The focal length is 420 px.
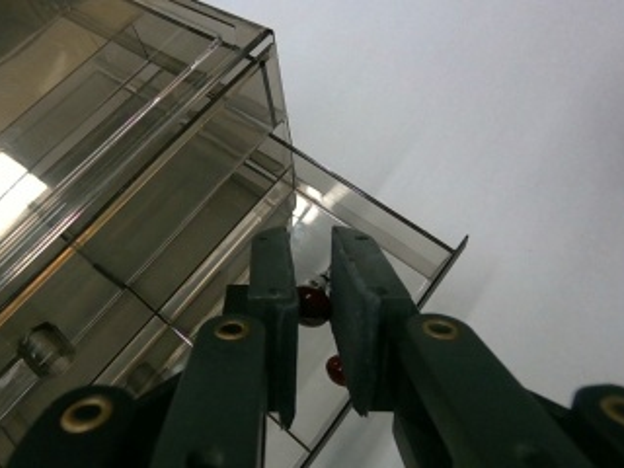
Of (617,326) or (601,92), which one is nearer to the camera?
(617,326)

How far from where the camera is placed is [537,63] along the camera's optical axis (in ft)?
0.84

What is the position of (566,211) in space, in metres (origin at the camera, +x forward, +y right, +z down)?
(0.212, 0.120, -0.011)

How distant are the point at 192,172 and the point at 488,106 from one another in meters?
0.19

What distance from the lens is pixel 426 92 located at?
0.831 feet

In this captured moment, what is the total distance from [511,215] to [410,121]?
0.07 meters

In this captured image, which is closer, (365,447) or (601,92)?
(365,447)

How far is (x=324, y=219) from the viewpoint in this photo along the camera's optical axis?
0.22m

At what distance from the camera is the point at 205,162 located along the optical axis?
0.13m

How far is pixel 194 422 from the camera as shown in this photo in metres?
0.05

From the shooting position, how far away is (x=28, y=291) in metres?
0.10

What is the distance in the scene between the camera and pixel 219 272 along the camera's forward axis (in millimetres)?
170

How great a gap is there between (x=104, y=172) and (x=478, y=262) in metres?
0.17

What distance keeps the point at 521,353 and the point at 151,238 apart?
155 millimetres

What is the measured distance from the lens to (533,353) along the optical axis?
18.3 cm

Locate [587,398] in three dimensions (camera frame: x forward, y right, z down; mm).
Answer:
(61, 37, 22)

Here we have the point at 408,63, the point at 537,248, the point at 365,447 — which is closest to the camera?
the point at 365,447

